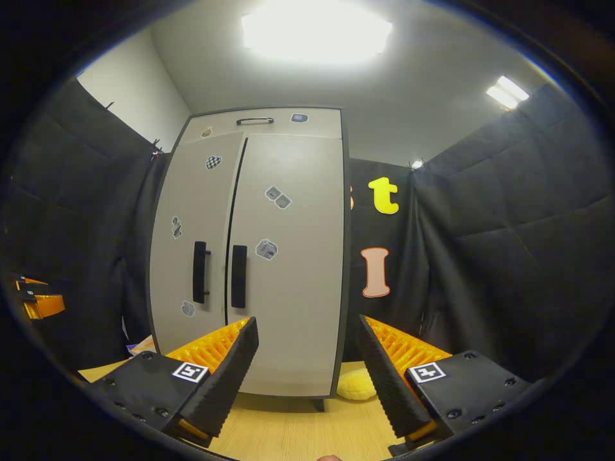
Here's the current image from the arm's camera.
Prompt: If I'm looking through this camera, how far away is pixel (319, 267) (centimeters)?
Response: 48.0cm, roughly.

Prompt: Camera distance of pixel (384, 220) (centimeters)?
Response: Somewhere near 127.3cm.

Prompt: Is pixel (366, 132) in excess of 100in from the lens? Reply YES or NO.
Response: NO

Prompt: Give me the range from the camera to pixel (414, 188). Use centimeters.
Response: Depth: 132.9cm.

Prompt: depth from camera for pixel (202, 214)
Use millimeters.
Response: Pixel (202, 214) sits about 510mm away.

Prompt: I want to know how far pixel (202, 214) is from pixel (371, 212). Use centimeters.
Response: That's roughly 103.8cm.

